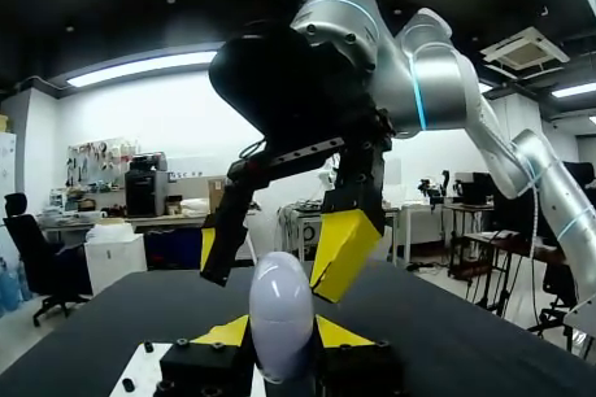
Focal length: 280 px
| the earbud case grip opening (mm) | 24 |
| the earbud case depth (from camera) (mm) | 96 |
